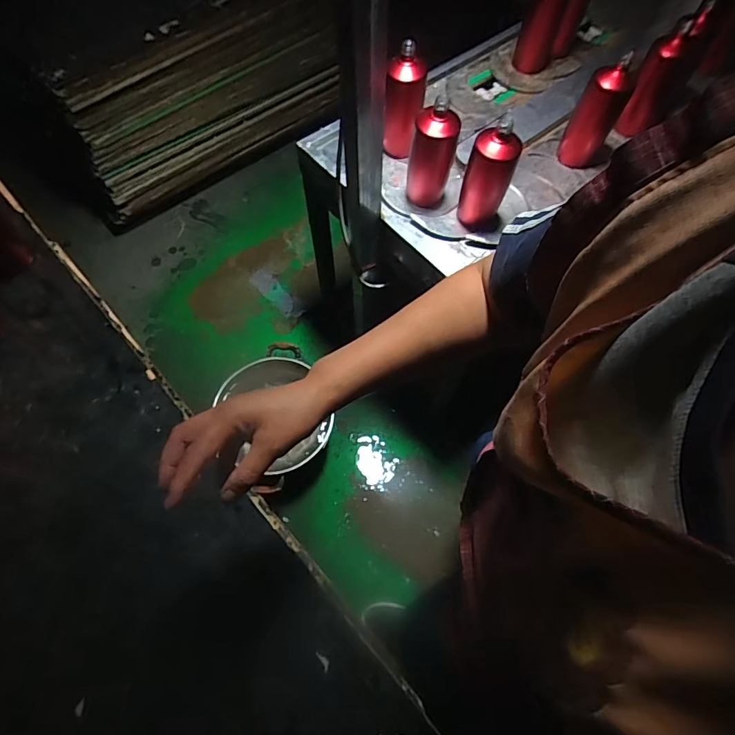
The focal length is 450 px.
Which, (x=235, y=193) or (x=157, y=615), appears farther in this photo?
(x=235, y=193)

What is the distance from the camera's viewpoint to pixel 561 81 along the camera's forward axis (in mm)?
1049

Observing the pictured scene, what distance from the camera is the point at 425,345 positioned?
415 mm

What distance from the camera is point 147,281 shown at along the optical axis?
5.273 feet

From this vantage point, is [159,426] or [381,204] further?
[381,204]

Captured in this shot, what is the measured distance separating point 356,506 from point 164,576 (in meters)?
0.804

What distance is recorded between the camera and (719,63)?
1043 mm

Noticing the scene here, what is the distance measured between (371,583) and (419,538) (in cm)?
18.2

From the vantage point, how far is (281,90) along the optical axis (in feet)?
5.805

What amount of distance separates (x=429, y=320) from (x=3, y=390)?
0.619 metres

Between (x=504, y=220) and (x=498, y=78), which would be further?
(x=498, y=78)

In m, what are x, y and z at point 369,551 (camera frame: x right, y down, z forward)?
(0.005, 0.509, 1.245)

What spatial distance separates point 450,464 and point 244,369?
66.2 centimetres

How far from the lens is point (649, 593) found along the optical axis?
0.626 ft

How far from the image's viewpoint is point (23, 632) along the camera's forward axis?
0.502 metres

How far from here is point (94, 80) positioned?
1.276 metres

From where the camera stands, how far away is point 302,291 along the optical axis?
1.616 m

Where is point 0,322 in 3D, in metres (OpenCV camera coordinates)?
(-0.558, -0.068, 0.683)

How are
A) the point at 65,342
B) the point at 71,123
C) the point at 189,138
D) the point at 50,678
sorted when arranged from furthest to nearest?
the point at 189,138 > the point at 71,123 > the point at 65,342 > the point at 50,678

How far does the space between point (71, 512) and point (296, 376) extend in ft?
2.562

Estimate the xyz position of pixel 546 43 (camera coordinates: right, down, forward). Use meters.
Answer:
(0.429, -0.774, 1.076)

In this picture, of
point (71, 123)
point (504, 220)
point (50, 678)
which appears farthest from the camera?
point (71, 123)

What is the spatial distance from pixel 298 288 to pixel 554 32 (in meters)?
1.021
